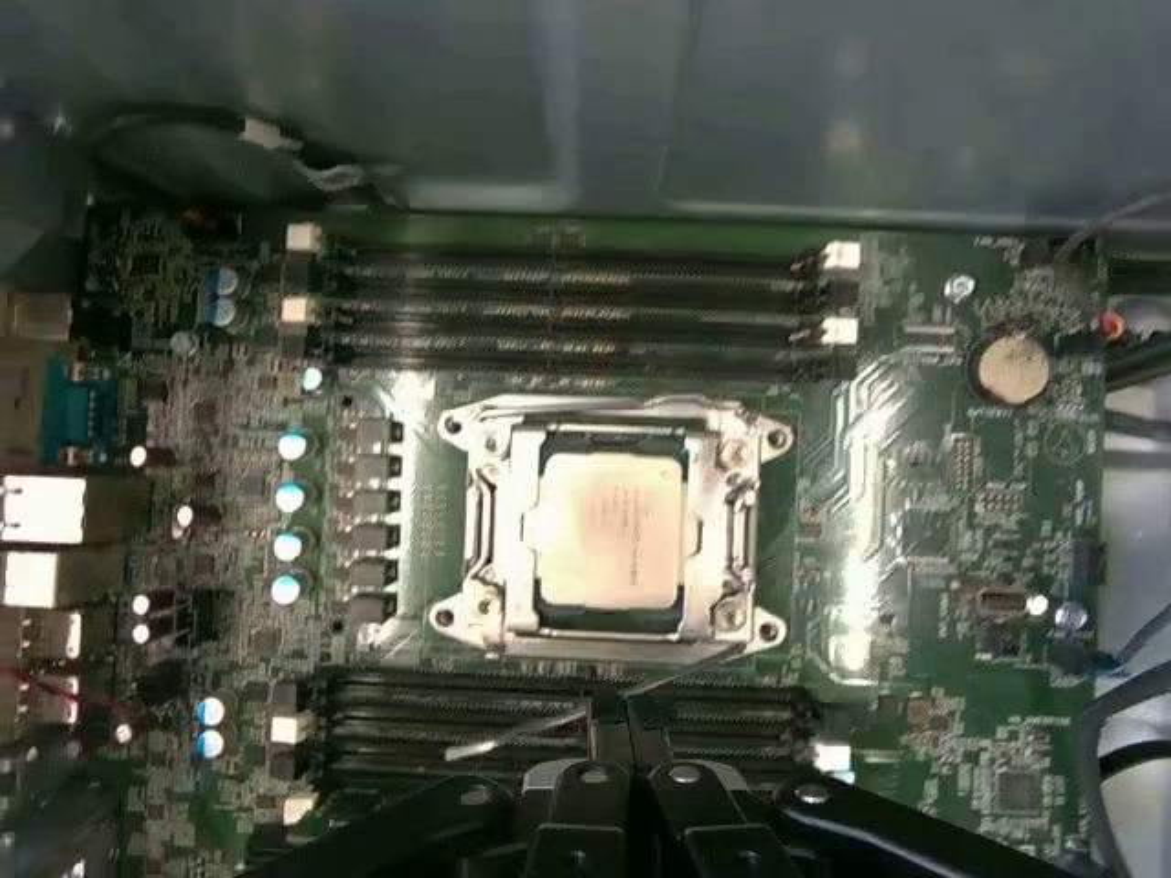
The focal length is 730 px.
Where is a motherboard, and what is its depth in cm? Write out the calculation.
Location: (478, 471)
Endpoints: (125, 543), (1098, 543)
Span in pixels = 1098 − 125 = 973 px
Actual span ≈ 28.7 cm
Depth = focal length × actual span ÷ span in pixels = 730 × 28.7 ÷ 973 = 21.5 cm
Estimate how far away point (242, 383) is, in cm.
21.7
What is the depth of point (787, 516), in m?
0.213
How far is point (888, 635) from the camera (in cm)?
21.2
